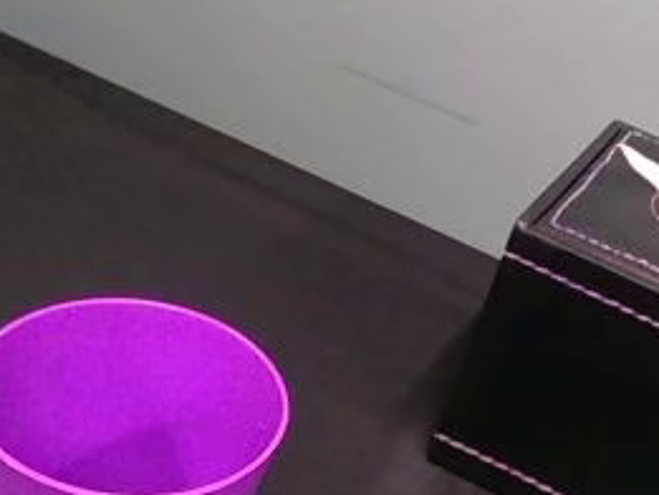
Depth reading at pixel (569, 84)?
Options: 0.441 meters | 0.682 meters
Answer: 0.682 meters
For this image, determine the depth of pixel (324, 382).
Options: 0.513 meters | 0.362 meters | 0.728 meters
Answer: 0.362 meters
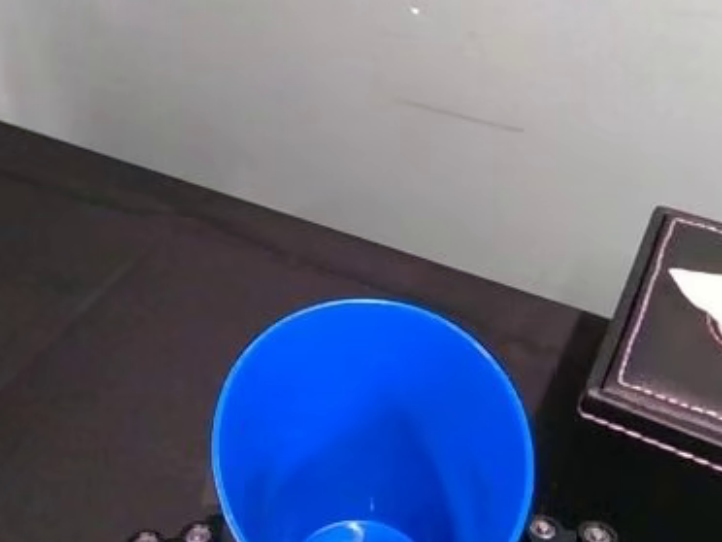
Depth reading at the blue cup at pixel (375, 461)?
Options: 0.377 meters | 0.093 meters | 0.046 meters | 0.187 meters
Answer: 0.187 meters
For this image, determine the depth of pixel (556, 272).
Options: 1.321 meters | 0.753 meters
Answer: 0.753 meters
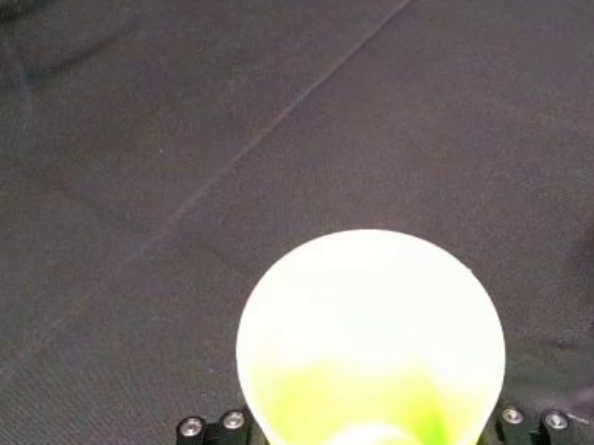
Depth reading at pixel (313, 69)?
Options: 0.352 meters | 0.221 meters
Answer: 0.352 meters
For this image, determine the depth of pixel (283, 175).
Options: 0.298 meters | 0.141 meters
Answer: 0.298 meters
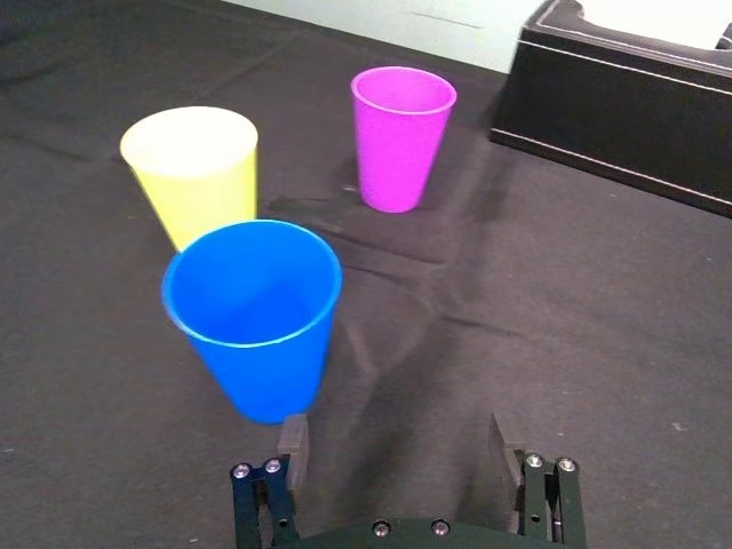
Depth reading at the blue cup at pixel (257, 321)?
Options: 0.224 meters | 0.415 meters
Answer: 0.224 meters
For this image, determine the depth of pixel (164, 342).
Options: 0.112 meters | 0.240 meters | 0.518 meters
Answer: 0.240 meters
